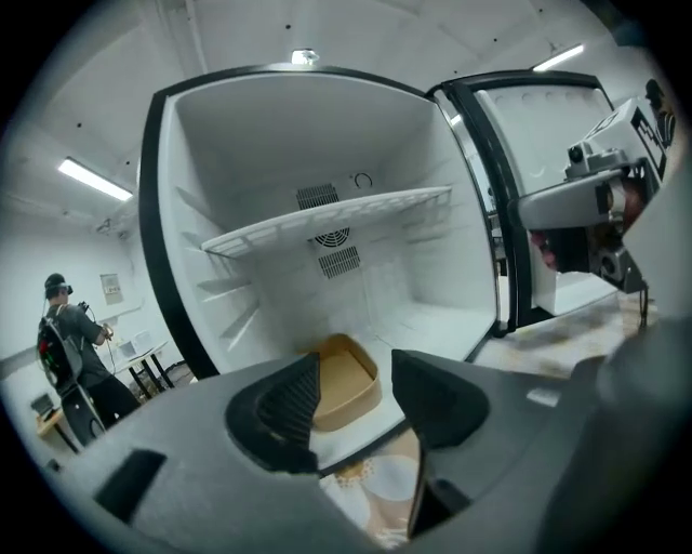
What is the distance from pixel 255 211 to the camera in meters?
0.272

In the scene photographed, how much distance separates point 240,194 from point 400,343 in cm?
41.7

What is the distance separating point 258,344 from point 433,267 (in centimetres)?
35.8

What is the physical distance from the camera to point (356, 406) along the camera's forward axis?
0.162 metres

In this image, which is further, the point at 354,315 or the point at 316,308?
the point at 354,315

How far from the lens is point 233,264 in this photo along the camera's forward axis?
18.2cm

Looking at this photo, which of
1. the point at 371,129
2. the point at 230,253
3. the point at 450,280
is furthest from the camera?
the point at 450,280

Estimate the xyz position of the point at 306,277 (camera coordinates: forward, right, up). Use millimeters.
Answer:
(318, -85, -4)

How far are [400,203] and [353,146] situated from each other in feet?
0.497

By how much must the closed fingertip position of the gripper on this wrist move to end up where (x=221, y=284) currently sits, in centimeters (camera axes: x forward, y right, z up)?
(2.2, -13.0, 4.5)

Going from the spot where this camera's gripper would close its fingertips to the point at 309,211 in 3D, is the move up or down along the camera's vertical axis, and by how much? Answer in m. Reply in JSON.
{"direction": "up", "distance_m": 0.114}

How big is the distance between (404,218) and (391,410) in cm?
37.5

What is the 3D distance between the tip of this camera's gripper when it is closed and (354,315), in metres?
0.253

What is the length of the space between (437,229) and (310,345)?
352 millimetres

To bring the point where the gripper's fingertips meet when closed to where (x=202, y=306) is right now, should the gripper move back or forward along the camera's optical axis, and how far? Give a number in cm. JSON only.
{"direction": "back", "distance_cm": 1.9}

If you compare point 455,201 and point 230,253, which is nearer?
point 230,253

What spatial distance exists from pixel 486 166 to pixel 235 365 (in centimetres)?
38.8

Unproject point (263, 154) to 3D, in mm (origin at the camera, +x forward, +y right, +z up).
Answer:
(200, -133, 188)

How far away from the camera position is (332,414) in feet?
0.492

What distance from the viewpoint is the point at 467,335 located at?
240 millimetres

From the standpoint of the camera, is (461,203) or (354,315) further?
(354,315)

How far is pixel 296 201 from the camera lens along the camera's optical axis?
304 millimetres

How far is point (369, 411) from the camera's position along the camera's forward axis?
0.567 feet

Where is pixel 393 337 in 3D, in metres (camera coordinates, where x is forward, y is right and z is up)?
(0.316, 0.090, -0.126)

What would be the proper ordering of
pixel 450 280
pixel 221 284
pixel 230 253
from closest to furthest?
pixel 221 284 → pixel 230 253 → pixel 450 280

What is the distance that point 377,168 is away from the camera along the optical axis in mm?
366

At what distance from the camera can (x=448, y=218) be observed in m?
0.270
